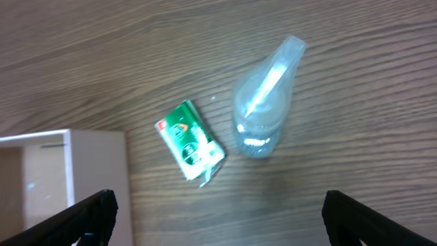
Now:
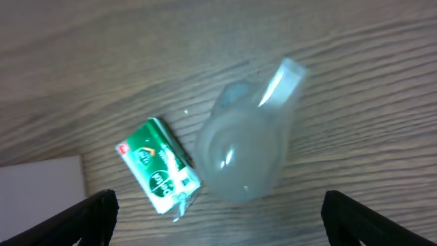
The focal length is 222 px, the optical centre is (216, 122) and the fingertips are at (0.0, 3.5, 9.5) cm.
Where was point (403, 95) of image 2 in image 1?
[403, 87]
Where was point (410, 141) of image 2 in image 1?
[408, 126]
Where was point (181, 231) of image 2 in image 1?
[205, 199]
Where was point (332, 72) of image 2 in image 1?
[339, 66]
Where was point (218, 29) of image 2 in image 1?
[242, 29]
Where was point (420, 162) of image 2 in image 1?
[418, 146]
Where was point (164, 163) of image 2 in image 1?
[195, 137]
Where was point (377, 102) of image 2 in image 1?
[379, 92]
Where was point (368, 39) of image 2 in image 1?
[371, 39]
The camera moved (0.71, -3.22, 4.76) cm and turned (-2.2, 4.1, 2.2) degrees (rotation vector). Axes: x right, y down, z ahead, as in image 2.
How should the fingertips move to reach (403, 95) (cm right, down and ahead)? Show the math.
Match in image 1: (403, 87)
Lens distortion: small
Corrected for the turn = (403, 87) rotated by (2.2, -4.1, -2.2) degrees = (377, 74)
Shift in x = 377 − 403 = -26 px
Pixels from centre = 377 − 216 = 161 px
Depth = (focal length × move right − pixels from centre × move ahead) ÷ shift = (222 × 0.71 − 161 × 4.76) ÷ (-26) = (157.62 − 766.36) ÷ (-26) = -608.74 ÷ (-26) = 23.4 cm
Right of the camera ≈ 20.0 cm
Down from the camera ≈ -2.9 cm
From the fingertips = (right, down, depth) − fingertips = (20.0, -2.9, 23.4) − (0.0, 3.5, 9.5) = (20.0, -6.4, 13.9) cm
Between the fingers? no
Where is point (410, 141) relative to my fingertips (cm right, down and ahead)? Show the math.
Match in image 1: (408, 126)
Lens distortion: small
Corrected for the turn = (408, 126) rotated by (2.2, -4.1, -2.2) degrees = (382, 111)
Shift in y = 111 − 141 = -30 px
Pixels from centre = 111 − 122 = -11 px
Depth = (focal length × move down − pixels from centre × move ahead) ÷ shift = (222 × (-3.22) − (-11) × 4.76) ÷ (-30) = (-714.84 − (-52.36)) ÷ (-30) = -662.48 ÷ (-30) = 22.1 cm
Right of the camera ≈ 19.5 cm
Down from the camera ≈ 1.9 cm
From the fingertips = (right, down, depth) − fingertips = (19.5, 1.9, 22.1) − (0.0, 3.5, 9.5) = (19.5, -1.6, 12.6) cm
Between the fingers? no
